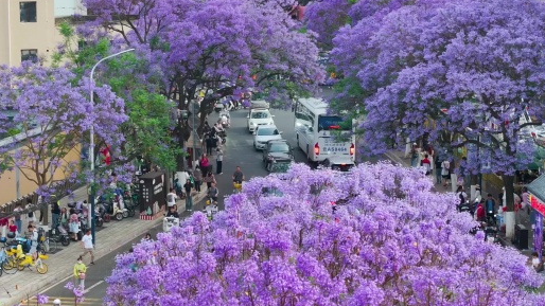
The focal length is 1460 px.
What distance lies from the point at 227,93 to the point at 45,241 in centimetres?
1556

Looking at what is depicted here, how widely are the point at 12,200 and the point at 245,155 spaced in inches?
632

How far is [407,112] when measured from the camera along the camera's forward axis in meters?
51.2

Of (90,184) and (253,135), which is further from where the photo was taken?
(253,135)

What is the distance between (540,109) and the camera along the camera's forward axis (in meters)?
49.8

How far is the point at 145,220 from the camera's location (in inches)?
2184

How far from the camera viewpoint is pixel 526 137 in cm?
5089

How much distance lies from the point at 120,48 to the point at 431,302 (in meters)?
38.5

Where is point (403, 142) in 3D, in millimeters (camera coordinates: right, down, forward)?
(4769, -386, 53116)

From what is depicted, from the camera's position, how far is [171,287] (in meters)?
25.6

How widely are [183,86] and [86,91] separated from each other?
415 inches

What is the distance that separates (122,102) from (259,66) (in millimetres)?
12581

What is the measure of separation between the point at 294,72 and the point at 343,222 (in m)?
36.3

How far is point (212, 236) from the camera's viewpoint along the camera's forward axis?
28.1 m

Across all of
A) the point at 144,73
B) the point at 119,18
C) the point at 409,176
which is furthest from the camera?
the point at 119,18

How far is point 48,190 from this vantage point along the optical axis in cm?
5036

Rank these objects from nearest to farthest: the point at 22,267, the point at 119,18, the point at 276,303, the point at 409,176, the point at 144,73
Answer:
the point at 276,303
the point at 409,176
the point at 22,267
the point at 144,73
the point at 119,18

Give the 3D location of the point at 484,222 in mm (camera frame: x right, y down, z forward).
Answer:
(6743, 2231, 46478)

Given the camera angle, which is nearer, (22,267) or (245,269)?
(245,269)

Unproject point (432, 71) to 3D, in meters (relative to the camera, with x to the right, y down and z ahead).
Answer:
(5.55, -2.84, 50.72)

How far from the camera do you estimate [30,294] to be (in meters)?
43.4

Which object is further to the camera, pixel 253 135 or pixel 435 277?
pixel 253 135

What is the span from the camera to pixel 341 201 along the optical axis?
31.4 meters
